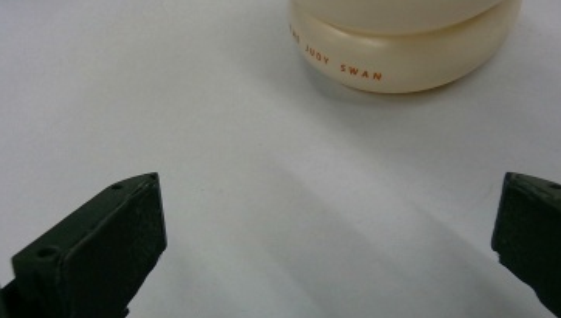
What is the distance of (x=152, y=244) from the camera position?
0.277ft

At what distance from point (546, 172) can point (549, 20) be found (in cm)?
8.4

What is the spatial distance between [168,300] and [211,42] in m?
0.139

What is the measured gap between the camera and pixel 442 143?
134mm

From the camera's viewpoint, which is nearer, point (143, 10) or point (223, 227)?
point (223, 227)

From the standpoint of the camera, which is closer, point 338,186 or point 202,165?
point 338,186

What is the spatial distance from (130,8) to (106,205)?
20.7 centimetres

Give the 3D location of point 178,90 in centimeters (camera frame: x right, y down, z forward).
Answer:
(-5.4, -3.6, 18.3)

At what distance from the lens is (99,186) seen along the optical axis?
0.162 m

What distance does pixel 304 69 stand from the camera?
0.171 m

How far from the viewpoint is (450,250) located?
0.373ft

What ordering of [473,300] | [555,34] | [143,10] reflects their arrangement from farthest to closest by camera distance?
[143,10], [555,34], [473,300]

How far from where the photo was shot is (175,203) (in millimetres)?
148

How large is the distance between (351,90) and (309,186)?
53 millimetres

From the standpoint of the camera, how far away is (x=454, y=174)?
0.416 ft

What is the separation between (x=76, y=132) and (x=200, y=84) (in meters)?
0.071

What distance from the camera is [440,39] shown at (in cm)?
12.0

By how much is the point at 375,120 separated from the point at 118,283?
11.5 cm

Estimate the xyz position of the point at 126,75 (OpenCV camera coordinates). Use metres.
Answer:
(-0.089, -0.048, 0.199)

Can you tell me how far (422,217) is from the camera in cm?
12.2

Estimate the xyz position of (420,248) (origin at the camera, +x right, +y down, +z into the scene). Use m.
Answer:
(0.050, 0.032, 0.116)

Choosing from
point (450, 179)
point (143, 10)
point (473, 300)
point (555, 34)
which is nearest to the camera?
point (473, 300)

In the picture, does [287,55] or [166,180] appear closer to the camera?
[166,180]
